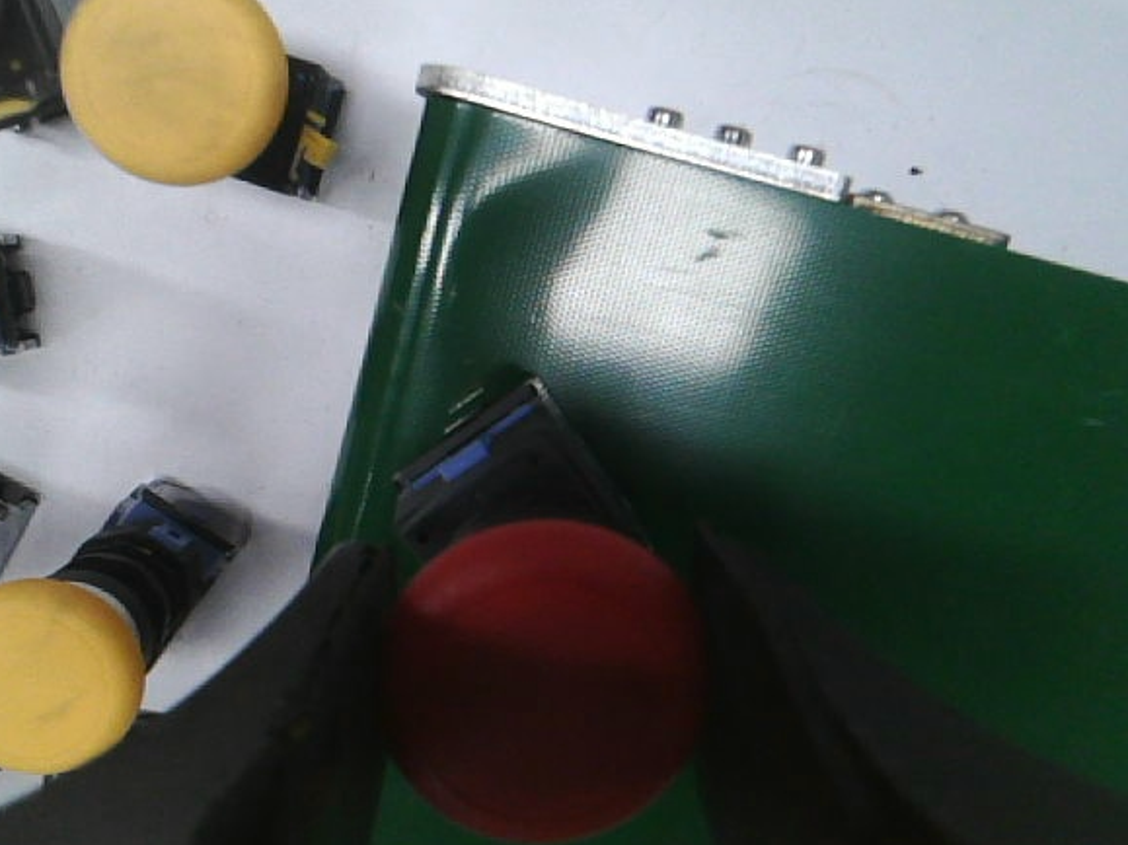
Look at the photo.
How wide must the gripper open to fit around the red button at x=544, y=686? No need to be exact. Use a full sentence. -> The red button at x=544, y=686 has a width of 37 millimeters.
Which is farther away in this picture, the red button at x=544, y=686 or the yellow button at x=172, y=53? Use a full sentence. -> Of the red button at x=544, y=686 and the yellow button at x=172, y=53, the one farther from the camera is the yellow button.
